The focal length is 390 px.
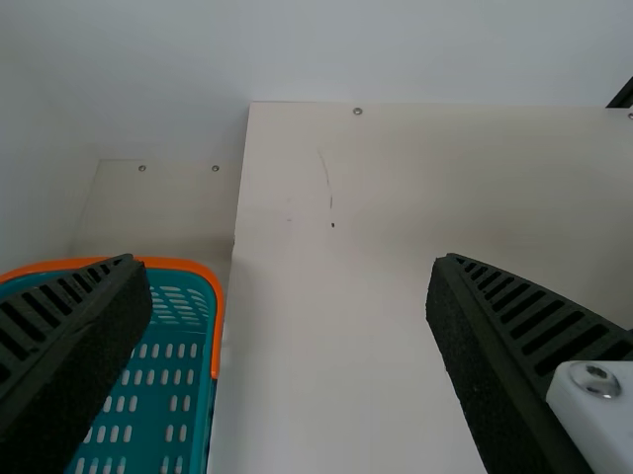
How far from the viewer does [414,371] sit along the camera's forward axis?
42.2cm

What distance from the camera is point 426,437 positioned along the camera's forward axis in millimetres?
392

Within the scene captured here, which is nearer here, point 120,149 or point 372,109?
point 372,109

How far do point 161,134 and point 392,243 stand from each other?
45.6cm

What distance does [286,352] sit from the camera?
431mm

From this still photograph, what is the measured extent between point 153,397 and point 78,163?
43.5 centimetres

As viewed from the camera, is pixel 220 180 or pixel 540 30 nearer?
pixel 540 30

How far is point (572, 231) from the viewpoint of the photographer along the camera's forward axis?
1.666ft

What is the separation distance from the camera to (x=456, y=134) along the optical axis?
1.916 ft

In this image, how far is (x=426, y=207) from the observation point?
52.3cm

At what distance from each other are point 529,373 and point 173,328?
53.3 centimetres

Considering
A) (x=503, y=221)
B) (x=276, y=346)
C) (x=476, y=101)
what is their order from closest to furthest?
(x=276, y=346) → (x=503, y=221) → (x=476, y=101)

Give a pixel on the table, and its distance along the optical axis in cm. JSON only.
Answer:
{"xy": [336, 347], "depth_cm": 43.4}

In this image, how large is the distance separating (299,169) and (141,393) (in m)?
0.364

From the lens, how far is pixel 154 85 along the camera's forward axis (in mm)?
585

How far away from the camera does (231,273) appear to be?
0.474 meters

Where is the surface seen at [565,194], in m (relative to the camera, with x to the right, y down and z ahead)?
(0.348, -0.052, 0.536)

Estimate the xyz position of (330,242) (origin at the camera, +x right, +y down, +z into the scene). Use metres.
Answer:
(0.018, 0.015, 0.496)
